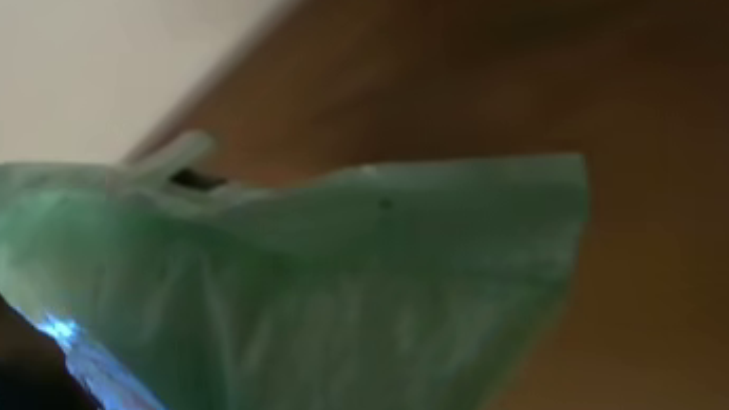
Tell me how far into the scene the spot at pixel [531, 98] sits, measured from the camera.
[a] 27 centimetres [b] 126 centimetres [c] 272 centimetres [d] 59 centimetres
a
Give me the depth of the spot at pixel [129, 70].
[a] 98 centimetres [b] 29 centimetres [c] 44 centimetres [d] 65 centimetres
b
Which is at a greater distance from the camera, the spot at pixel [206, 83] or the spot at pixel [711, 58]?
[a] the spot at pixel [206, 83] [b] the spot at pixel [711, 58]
a
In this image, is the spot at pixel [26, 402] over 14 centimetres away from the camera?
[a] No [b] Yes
b
